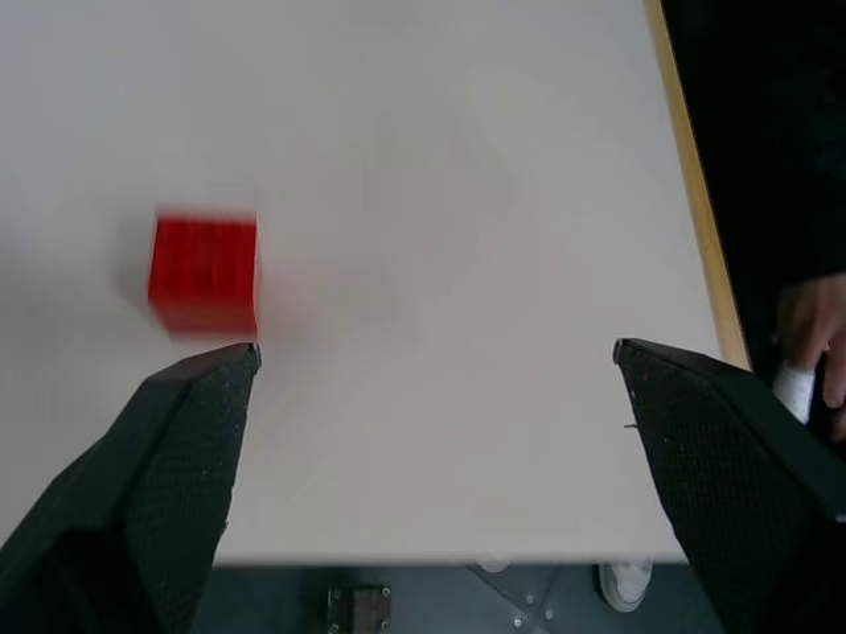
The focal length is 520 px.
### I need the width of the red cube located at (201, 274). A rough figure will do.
3cm

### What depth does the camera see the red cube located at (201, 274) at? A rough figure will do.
17cm

